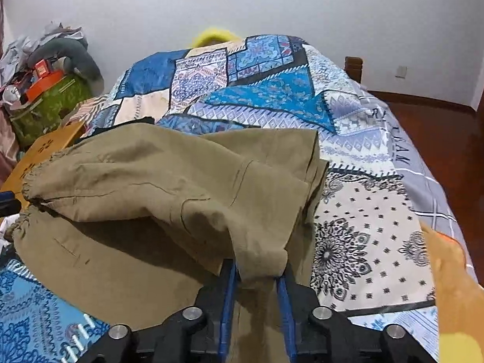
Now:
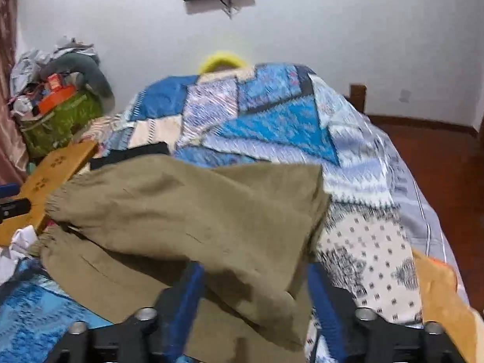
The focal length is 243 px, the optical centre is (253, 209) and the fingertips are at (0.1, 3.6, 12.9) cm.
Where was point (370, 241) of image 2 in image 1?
[373, 212]
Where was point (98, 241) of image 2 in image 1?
[67, 213]
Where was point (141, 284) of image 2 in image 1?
[111, 260]
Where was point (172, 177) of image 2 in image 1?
[151, 146]
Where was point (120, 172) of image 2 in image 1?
[97, 142]
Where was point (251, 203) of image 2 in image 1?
[239, 168]
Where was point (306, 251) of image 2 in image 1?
[301, 222]
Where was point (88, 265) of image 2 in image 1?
[58, 244]
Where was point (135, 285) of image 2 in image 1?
[104, 262]
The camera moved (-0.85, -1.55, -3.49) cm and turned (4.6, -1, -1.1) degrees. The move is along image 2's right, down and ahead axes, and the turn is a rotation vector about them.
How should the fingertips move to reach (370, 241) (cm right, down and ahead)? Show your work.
Same point in image 1: (373, 212)
Lens distortion: too large to triangulate
Estimated depth ≈ 30.7 cm
Right of the camera ≈ 16.2 cm
Down from the camera ≈ 4.3 cm
Offset = (right, down, depth) - fingertips = (16.2, 4.3, 30.7) - (0.1, 3.6, 12.9) = (16.1, 0.7, 17.8) cm
If I closed now, would that point be between the fingertips? no
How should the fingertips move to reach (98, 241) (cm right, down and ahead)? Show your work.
Same point in image 1: (67, 213)
Lens distortion: too large to triangulate
Estimated depth ≈ 22.1 cm
Right of the camera ≈ -16.7 cm
Down from the camera ≈ 3.3 cm
Offset = (right, down, depth) - fingertips = (-16.7, 3.3, 22.1) - (0.1, 3.6, 12.9) = (-16.8, -0.3, 9.2) cm
If I closed now, would that point be between the fingertips? no
